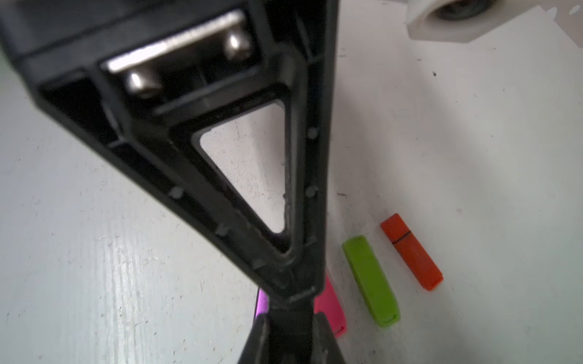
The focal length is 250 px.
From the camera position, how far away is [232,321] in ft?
0.523

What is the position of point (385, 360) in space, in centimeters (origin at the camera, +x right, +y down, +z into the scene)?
(6.3, 11.1, 16.3)

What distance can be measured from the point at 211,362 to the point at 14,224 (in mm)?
159

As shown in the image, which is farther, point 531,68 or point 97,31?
point 531,68

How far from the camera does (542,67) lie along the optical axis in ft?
1.060

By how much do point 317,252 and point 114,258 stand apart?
0.159 metres

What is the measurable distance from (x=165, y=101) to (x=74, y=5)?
0.77 inches

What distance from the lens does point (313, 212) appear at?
0.071 meters

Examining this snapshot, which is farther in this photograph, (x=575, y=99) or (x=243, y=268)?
(x=575, y=99)

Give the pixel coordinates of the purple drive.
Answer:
(262, 302)

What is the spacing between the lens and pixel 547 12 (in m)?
0.409

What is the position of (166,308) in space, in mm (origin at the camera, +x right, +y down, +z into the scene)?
(-81, 76, 157)

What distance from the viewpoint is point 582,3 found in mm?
375

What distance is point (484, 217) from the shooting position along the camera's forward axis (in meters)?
0.218

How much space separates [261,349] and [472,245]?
20.7 cm

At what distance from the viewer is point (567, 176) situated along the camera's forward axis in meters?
0.252

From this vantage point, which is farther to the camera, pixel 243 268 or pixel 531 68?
pixel 531 68

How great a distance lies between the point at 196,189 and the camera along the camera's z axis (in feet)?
0.206
